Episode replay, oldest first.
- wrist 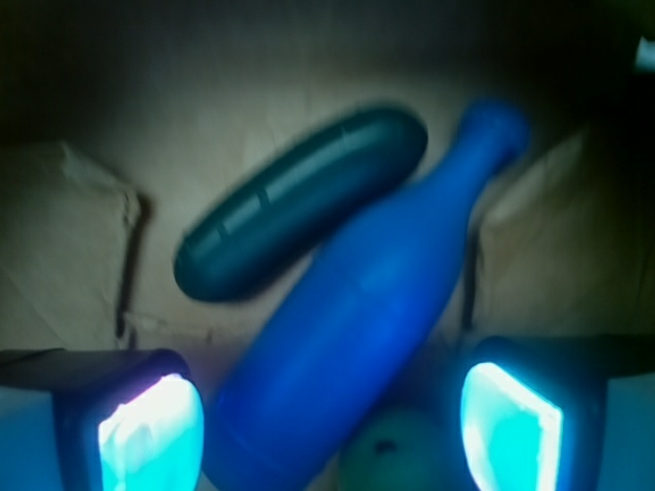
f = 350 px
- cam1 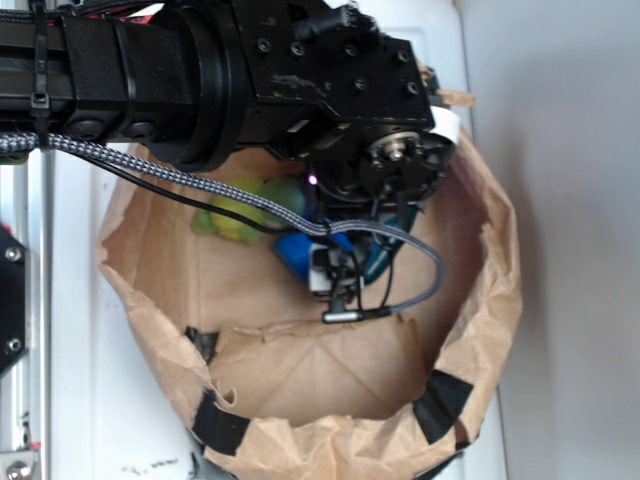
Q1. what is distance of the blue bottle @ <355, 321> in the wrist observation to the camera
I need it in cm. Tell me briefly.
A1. Maybe 7.4 centimetres.

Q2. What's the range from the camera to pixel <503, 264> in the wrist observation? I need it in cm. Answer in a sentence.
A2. The camera is 9.6 centimetres from pixel <503, 264> in the wrist observation.

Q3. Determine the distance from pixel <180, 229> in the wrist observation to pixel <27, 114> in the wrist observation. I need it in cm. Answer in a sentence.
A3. I get 6.0 centimetres.

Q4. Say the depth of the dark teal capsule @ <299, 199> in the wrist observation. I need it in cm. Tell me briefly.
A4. About 8.1 centimetres.

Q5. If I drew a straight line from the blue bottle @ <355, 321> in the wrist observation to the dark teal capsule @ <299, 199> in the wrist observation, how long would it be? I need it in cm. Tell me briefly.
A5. Close to 3.0 centimetres.

